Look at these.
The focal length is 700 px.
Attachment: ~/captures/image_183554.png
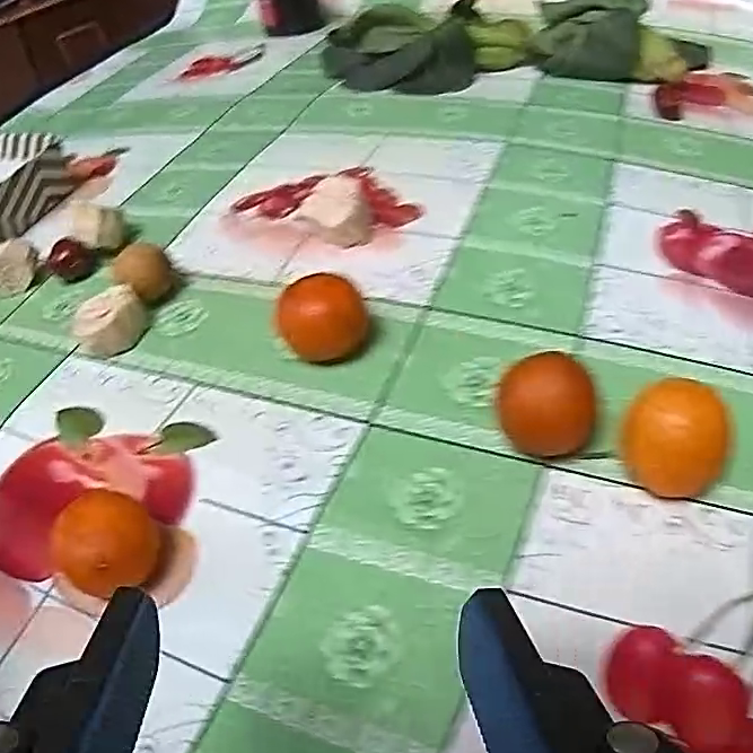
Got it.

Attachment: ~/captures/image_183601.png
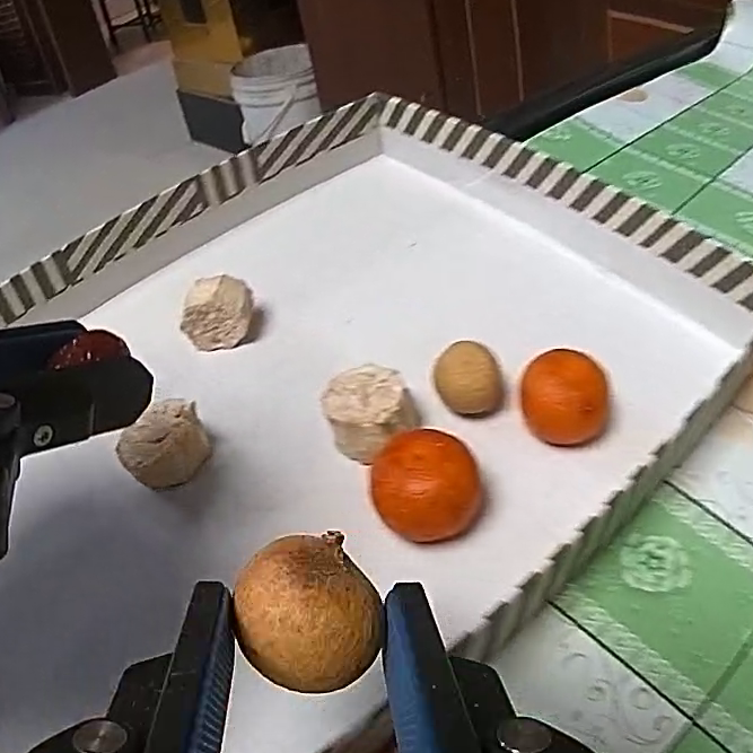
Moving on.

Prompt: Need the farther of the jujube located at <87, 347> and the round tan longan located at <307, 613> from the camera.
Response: The jujube.

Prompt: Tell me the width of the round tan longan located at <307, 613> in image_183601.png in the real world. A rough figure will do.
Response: 24 mm.

